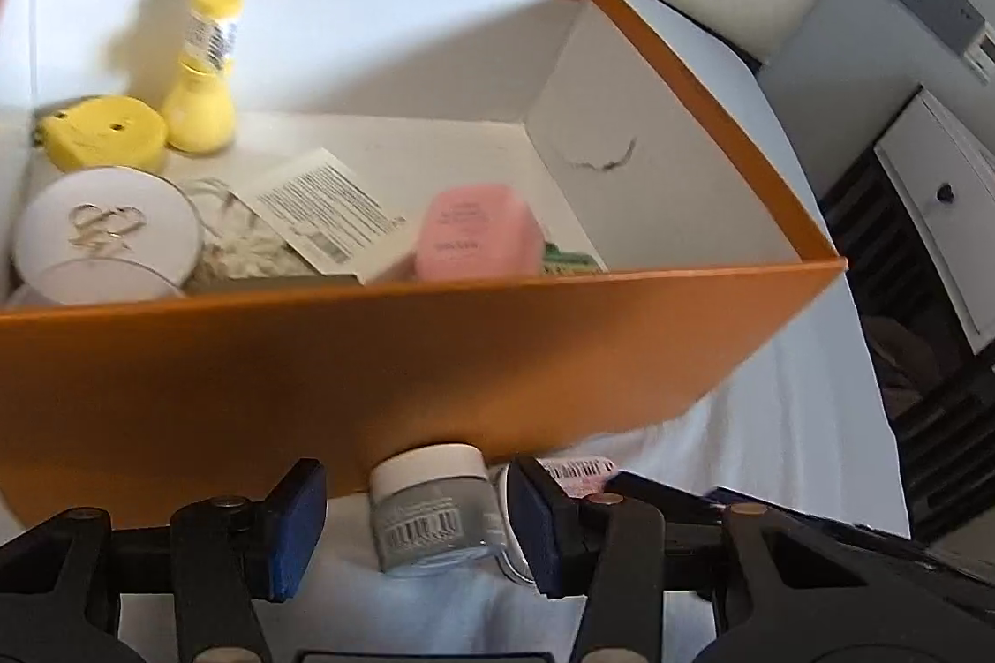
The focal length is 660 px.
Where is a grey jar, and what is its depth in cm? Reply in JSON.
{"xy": [433, 516], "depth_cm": 19.5}
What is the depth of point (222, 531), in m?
0.092
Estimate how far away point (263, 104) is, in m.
0.330
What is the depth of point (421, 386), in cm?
17.1
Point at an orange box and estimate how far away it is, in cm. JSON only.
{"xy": [333, 380], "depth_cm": 15.2}
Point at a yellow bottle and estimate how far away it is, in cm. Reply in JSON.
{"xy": [205, 79], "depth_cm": 27.0}
